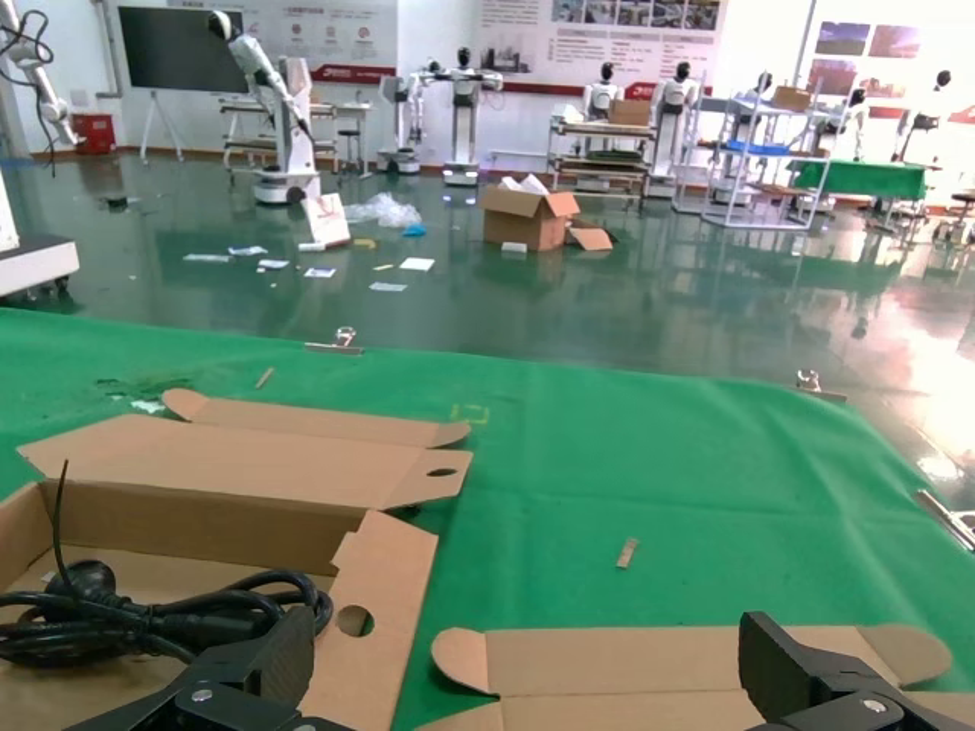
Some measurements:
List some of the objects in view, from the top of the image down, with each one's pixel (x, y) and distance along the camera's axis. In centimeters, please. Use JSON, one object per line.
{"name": "open brown cardboard box", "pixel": [631, 113], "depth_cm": 541.2}
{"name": "red box", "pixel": [96, 134], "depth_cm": 524.7}
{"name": "green covered table", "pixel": [878, 180], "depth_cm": 478.4}
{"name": "clear plastic bag", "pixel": [383, 207], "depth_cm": 465.6}
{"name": "open brown cardboard box", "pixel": [535, 221], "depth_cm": 391.6}
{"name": "metal binder clip", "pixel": [343, 338], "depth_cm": 78.3}
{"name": "open brown cardboard box", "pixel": [236, 491], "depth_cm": 39.9}
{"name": "green covered table", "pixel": [588, 497], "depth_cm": 50.6}
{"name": "black power cable", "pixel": [79, 619], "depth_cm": 32.0}
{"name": "open brown cardboard box", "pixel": [681, 678], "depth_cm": 34.5}

